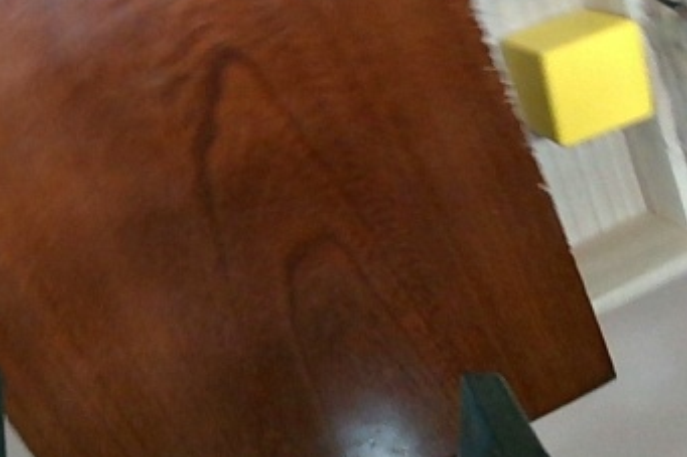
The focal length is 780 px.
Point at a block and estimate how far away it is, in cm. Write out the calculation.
Position in the image: (575, 77)
Edge pixels: (561, 14), (603, 135)
Span in pixels = sqrt((603 - 561)^2 + (135 - 14)^2) = 128 px
Physical span: about 7.1 cm
Depth = focal length * physical span / span in pixels = 780 * 7.1 / 128 = 43.3 cm
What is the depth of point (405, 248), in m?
0.340
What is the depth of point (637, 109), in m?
0.412
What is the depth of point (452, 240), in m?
0.342
